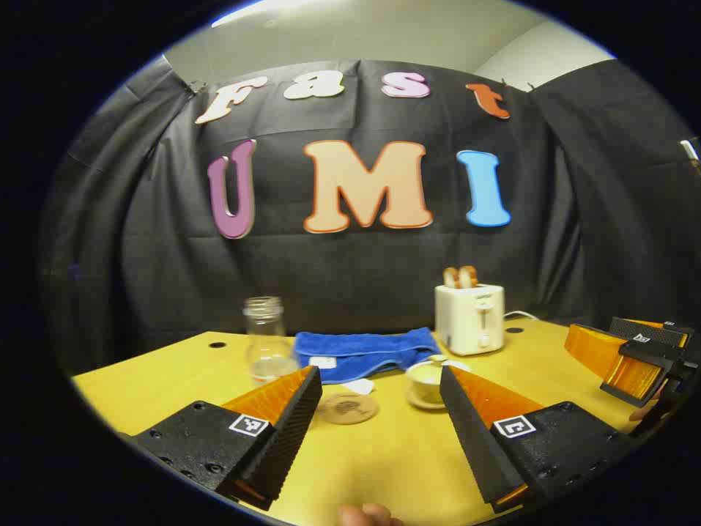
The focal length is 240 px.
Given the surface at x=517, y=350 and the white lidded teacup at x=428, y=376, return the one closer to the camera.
The closer one is the white lidded teacup at x=428, y=376.
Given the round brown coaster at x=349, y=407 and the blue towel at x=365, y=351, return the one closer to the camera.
The closer one is the round brown coaster.
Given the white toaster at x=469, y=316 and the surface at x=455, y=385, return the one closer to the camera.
The closer one is the surface at x=455, y=385.
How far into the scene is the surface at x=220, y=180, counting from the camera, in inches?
Looks like 25.1 in.
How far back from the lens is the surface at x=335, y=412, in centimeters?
It's about 28.6 cm away.
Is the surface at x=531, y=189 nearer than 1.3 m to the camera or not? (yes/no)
Yes
